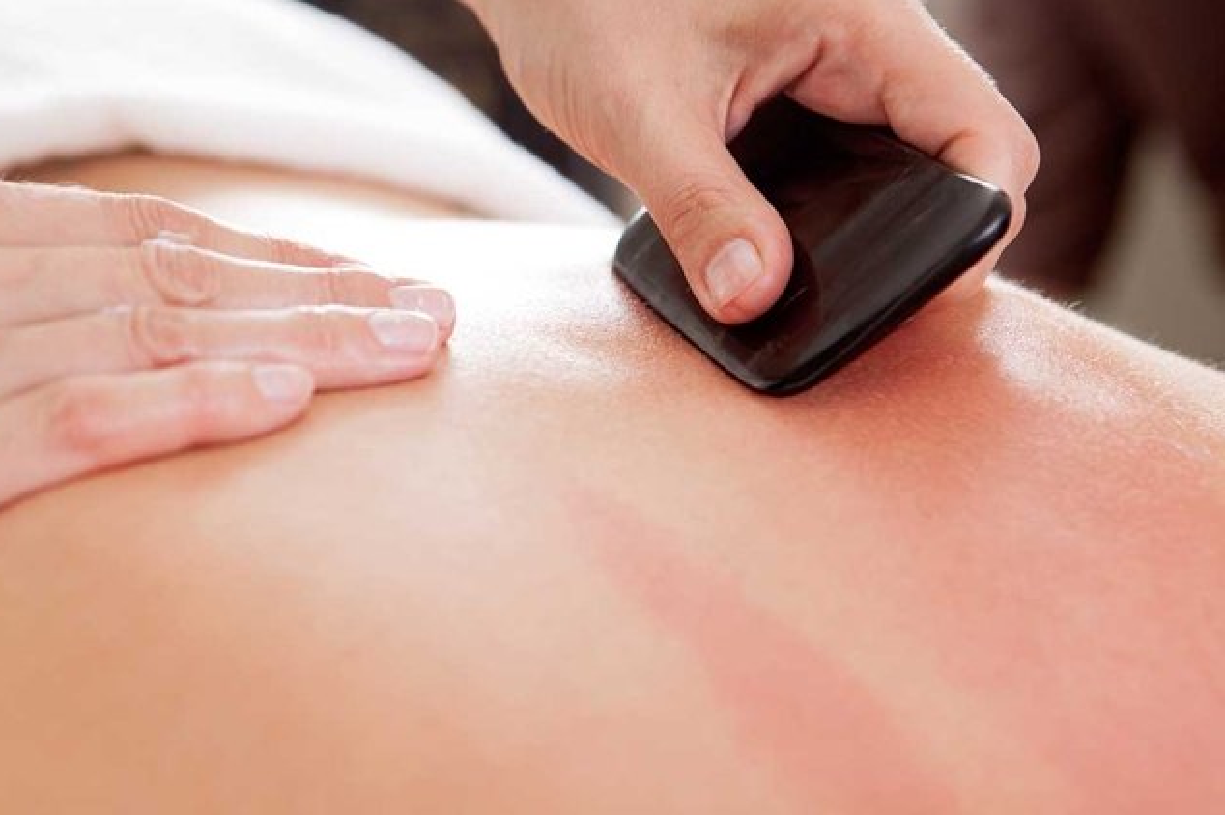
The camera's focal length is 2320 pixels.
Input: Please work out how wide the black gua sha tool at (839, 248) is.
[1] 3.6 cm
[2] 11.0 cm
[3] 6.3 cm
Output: [3]
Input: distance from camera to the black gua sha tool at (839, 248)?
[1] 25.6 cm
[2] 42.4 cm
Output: [2]
